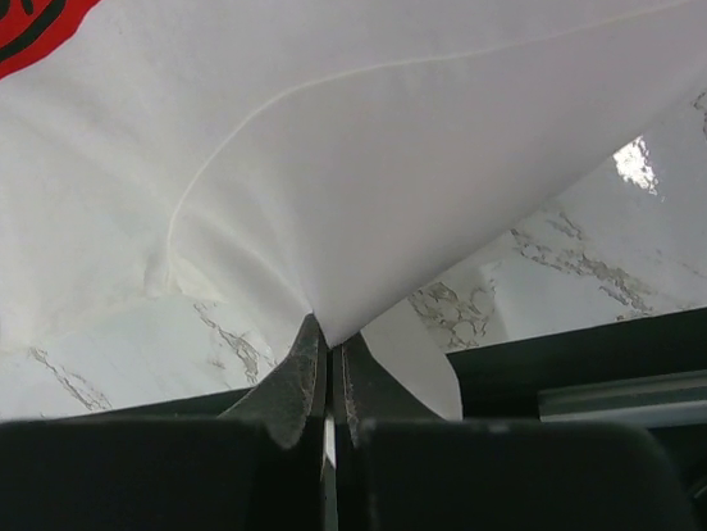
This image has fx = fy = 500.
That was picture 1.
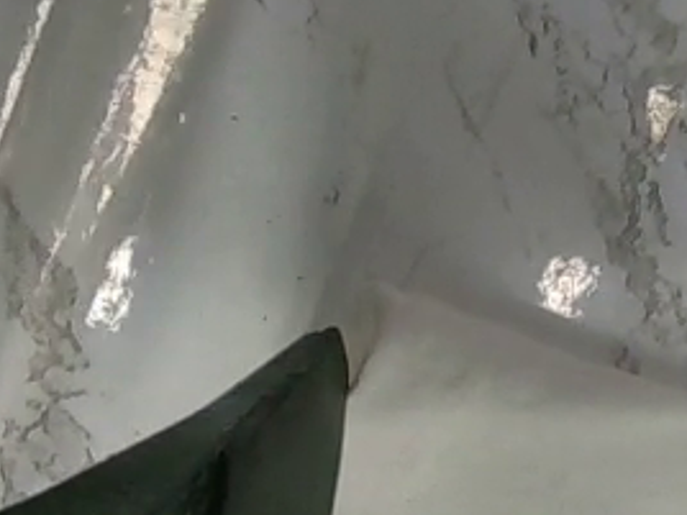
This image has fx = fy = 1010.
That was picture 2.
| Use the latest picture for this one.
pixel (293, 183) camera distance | 6 inches |
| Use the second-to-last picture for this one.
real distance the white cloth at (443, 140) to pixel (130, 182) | 6 inches |
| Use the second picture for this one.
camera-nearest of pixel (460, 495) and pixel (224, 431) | pixel (224, 431) |
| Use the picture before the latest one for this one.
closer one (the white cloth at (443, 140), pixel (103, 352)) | the white cloth at (443, 140) |
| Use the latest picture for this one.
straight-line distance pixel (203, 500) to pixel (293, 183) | 3 inches |
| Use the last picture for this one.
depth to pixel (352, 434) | 7 inches |
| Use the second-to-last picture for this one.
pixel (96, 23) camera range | 8 inches |
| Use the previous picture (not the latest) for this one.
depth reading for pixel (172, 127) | 9 inches |
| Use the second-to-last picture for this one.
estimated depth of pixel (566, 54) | 6 inches |
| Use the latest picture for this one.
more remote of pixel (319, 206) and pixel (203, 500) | pixel (319, 206) |
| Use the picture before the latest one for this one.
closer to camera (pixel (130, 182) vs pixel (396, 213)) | pixel (396, 213) |
